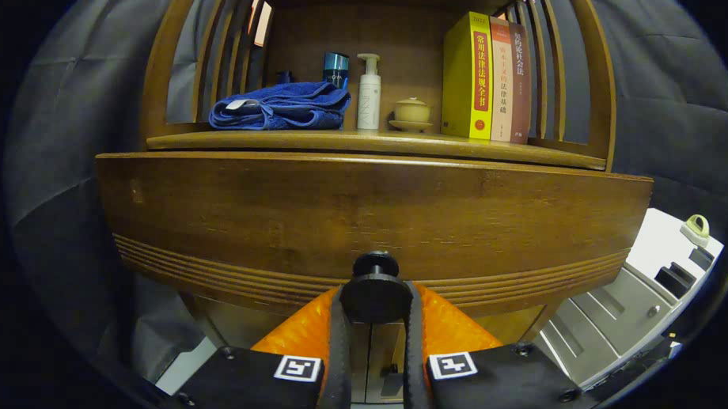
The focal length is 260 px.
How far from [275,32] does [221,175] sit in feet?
1.879

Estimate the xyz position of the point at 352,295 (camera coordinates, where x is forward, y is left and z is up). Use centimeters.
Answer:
(12.1, 0.6, -5.2)

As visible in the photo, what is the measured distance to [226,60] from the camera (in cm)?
34.5

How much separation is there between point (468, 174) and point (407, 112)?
373mm

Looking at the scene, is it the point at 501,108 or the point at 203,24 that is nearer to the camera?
the point at 501,108

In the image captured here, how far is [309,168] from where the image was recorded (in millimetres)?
151

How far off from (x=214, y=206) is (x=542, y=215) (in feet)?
0.782

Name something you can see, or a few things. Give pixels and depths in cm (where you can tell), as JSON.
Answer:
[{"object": "grey-white cabinet", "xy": [623, 304]}, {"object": "folded blue towel", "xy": [280, 107], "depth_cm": 29.1}, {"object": "dark blue jar", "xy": [336, 68], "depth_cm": 45.9}, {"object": "white pump bottle", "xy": [369, 93], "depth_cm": 49.6}, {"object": "small lidded clay pot", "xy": [411, 111], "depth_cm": 47.0}]

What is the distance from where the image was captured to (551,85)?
12.20 inches

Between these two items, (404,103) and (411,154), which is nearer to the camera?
(411,154)

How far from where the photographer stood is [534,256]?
0.172 metres

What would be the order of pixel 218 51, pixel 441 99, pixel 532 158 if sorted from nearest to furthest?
1. pixel 532 158
2. pixel 218 51
3. pixel 441 99

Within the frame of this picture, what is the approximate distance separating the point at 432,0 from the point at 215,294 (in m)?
0.718

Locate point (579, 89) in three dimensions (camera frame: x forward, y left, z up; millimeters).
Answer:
(711, -930, 550)

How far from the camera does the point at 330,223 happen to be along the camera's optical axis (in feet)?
0.537

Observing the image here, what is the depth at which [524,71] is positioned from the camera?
34.0cm

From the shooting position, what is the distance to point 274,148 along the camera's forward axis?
21.9 centimetres

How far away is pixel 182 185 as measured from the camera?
0.519 ft
